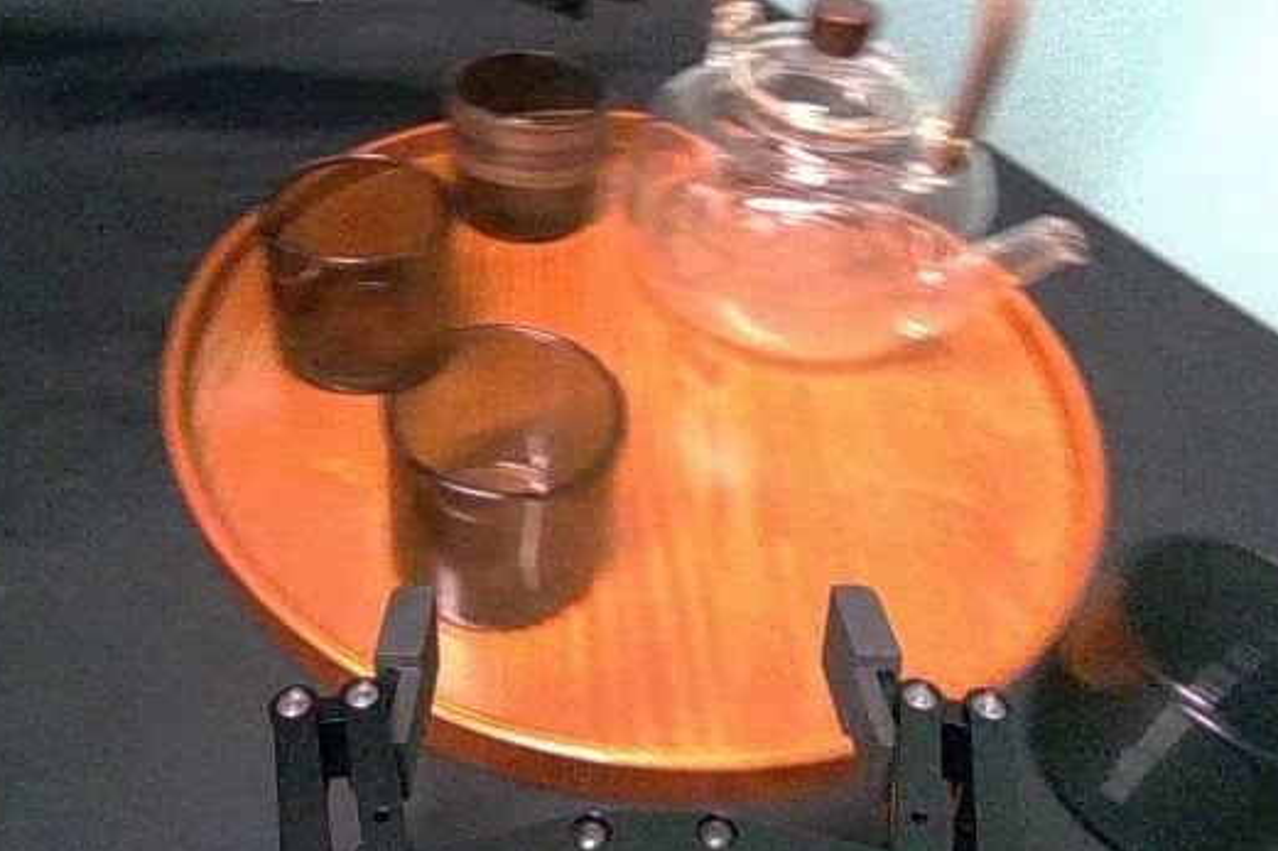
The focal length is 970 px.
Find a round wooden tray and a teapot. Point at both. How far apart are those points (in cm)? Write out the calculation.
Round wooden tray: at (933, 477), depth ≈ 33.5 cm
Teapot: at (808, 199), depth ≈ 33.9 cm
Gap across the image ≈ 10.6 cm
Depth gap = 33.9 - 33.5 = 0.4 cm
Straight-line distance = sqrt(gap across the image^2 + depth gap^2) = sqrt(10.6^2 + 0.4^2) = 10.6 cm
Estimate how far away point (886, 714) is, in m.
0.15
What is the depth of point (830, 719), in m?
0.26
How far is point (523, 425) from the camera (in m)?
0.30
